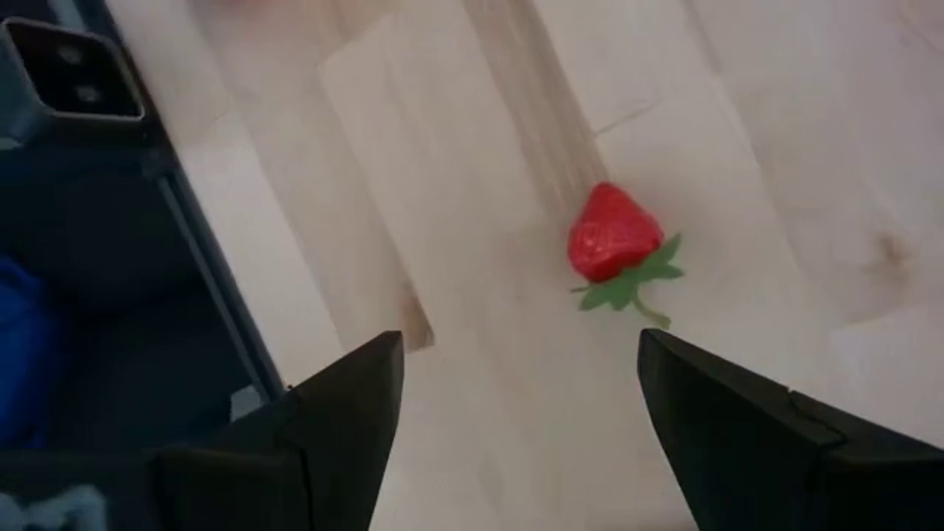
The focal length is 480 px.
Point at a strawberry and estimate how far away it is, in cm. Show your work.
Location: (621, 252)
Edges: (614, 307), (638, 203)
Span in the image = √((638 - 614)² + (307 - 203)²) = 107 px
Real span ≈ 3.6 cm
Depth = focal length · real span / span in the image = 480 · 3.6 / 107 = 16.1 cm
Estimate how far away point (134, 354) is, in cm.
61.5
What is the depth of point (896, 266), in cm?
15.4
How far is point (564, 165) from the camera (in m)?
0.181
